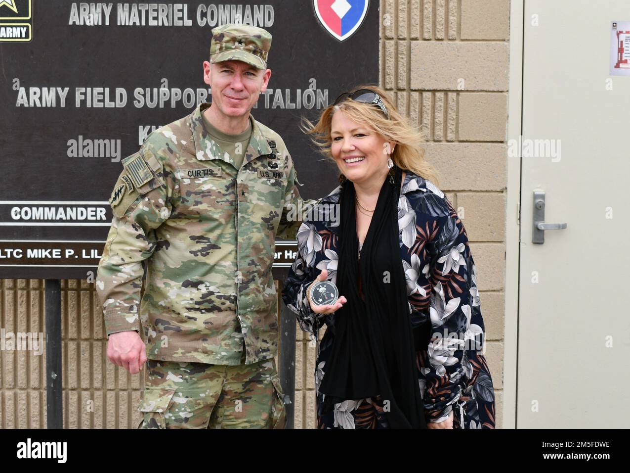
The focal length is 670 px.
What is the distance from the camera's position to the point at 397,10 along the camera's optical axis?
364 cm

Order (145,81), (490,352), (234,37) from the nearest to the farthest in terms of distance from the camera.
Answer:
1. (234,37)
2. (145,81)
3. (490,352)

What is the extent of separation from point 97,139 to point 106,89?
0.24 meters

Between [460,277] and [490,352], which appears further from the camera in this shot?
[490,352]

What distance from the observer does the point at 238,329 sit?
2.61 meters

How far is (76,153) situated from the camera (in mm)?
3173

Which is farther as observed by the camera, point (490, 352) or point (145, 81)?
point (490, 352)

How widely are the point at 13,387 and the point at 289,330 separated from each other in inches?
65.0

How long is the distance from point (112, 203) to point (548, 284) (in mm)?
2495

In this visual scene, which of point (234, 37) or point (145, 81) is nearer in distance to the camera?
point (234, 37)

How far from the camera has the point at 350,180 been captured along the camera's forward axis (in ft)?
7.92

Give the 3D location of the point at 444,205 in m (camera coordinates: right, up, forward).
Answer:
(0.44, 0.10, 2.27)

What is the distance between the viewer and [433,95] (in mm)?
3677

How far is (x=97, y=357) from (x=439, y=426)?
220 centimetres

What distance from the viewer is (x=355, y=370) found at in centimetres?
224

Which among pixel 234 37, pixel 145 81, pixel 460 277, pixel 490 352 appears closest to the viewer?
pixel 460 277

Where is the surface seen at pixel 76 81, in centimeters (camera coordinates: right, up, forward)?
(-113, 73, 316)

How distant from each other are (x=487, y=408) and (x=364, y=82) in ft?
5.31

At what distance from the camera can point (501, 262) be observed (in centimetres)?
376

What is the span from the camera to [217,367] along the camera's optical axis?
259 cm
